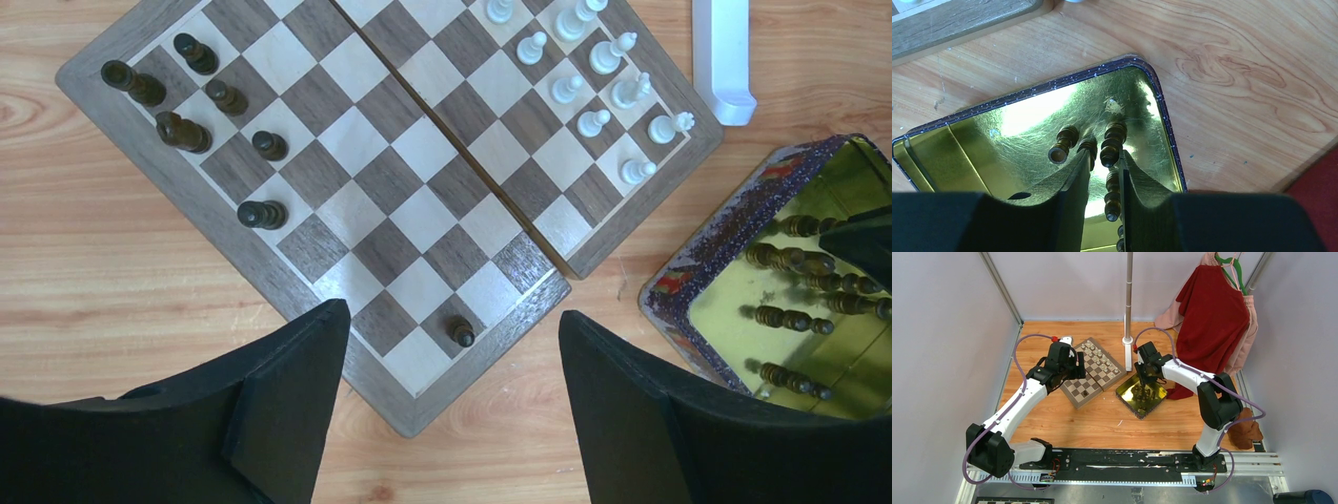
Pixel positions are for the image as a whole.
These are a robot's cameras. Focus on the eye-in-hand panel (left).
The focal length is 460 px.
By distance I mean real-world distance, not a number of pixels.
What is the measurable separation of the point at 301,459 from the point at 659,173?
0.905ft

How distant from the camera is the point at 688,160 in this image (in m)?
0.301

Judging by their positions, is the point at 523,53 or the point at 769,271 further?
the point at 769,271

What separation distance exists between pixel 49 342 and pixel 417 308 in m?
0.223

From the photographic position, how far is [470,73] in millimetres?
274

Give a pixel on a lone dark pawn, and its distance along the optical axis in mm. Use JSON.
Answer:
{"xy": [461, 333], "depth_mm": 259}

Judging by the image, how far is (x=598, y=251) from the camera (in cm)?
29.4

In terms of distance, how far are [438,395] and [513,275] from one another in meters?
0.088

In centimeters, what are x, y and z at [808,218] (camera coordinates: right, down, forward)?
(26.0, -2.8, 32.9)

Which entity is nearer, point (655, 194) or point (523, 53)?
point (523, 53)

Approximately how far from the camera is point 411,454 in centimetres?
30.9

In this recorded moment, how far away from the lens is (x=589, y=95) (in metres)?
0.287

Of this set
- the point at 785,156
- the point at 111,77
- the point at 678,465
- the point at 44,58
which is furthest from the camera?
the point at 785,156

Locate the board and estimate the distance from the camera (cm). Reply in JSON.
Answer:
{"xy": [421, 209], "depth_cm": 27.5}

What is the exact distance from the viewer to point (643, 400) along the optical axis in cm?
8.1

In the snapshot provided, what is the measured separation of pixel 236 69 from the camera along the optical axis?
254 mm

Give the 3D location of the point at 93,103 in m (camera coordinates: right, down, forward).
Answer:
(-0.197, -0.084, 0.244)

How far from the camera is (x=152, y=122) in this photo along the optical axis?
249 millimetres
